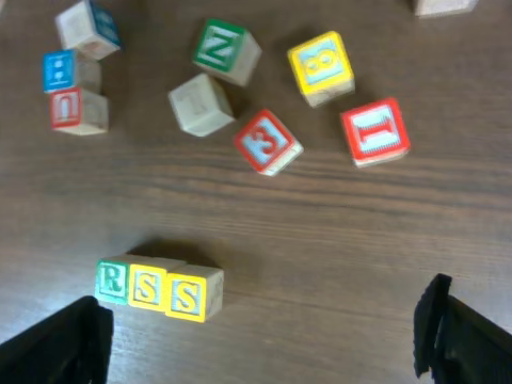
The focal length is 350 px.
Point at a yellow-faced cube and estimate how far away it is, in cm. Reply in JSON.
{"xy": [320, 64], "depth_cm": 20.7}
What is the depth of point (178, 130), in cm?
27.2
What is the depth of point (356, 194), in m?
0.23
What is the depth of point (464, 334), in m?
0.07
